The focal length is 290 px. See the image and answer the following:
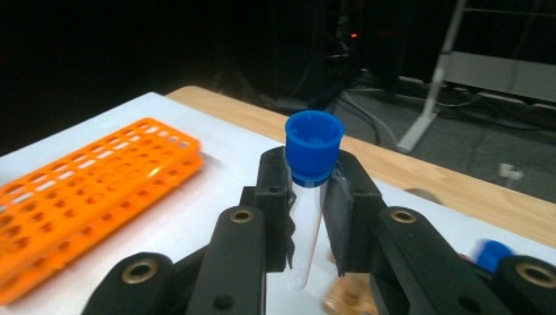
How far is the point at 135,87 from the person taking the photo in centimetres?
125.9

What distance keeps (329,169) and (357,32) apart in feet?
6.905

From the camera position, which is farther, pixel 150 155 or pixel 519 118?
pixel 519 118

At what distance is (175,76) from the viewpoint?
56.61 inches

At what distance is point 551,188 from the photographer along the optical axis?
1.175 metres

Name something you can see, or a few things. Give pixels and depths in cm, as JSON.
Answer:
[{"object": "blue-capped tube", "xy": [308, 197], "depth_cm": 8.2}]

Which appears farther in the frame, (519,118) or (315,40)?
(519,118)

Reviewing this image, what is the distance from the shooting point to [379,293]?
68 millimetres

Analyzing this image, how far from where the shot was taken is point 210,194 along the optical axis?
0.355 metres

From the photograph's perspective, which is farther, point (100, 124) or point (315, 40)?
point (315, 40)

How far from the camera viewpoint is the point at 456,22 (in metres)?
1.265

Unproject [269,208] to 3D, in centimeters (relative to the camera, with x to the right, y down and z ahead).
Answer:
(-0.2, 1.3, 7.3)

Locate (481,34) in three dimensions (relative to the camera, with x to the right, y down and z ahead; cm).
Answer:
(104.8, -62.5, 144.7)

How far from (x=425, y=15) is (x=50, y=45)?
189.7 centimetres

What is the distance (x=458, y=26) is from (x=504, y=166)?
666 mm

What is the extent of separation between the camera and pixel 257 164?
39.9 centimetres

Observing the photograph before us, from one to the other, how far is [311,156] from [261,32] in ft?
4.889

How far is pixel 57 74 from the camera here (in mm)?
971
